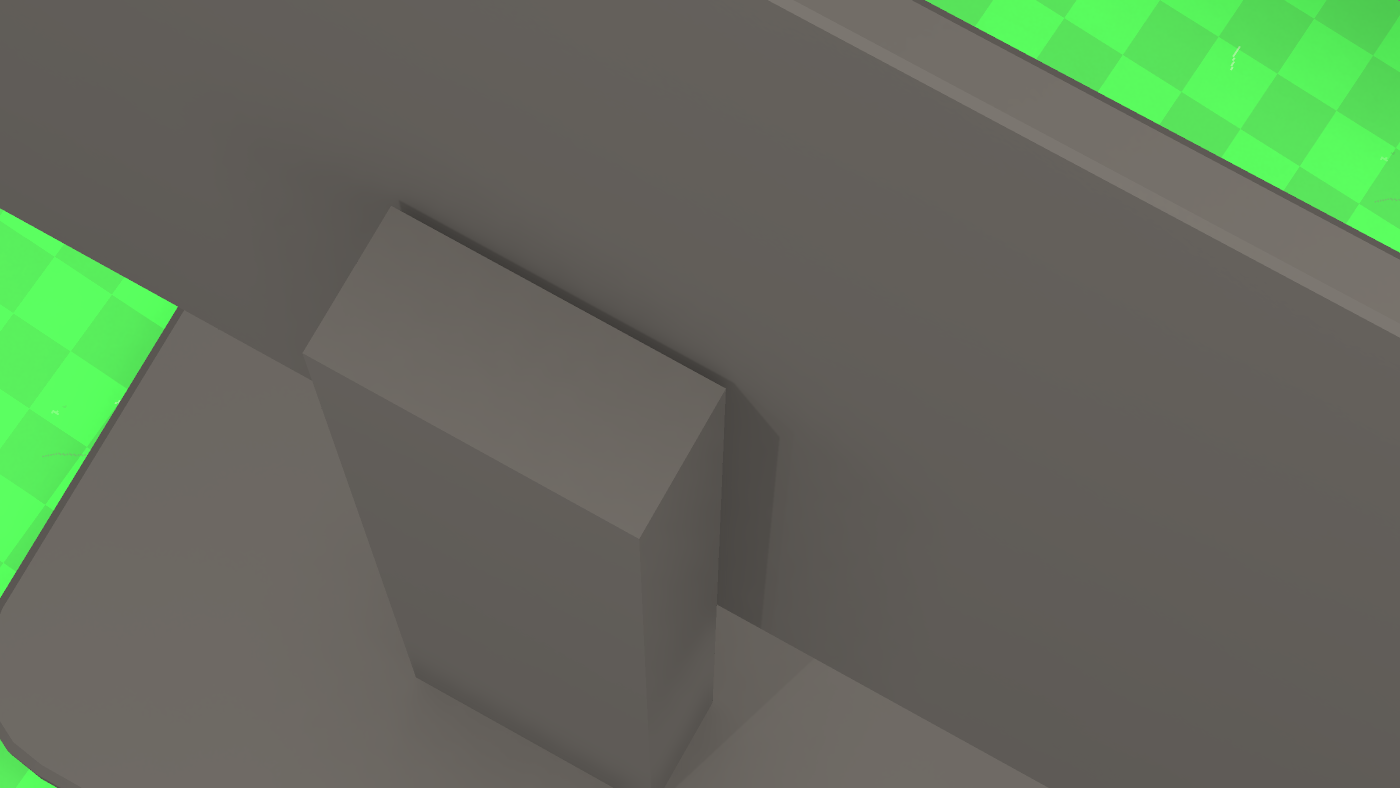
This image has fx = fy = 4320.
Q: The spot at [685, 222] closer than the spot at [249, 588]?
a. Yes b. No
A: a
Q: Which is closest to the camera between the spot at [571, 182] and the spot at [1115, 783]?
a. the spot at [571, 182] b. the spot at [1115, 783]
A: a
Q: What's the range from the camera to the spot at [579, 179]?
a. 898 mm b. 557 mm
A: b
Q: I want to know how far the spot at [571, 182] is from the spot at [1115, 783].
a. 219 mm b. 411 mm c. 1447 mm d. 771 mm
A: a
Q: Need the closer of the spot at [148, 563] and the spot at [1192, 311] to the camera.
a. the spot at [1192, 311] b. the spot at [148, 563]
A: a
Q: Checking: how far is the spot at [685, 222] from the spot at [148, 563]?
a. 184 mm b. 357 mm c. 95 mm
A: b
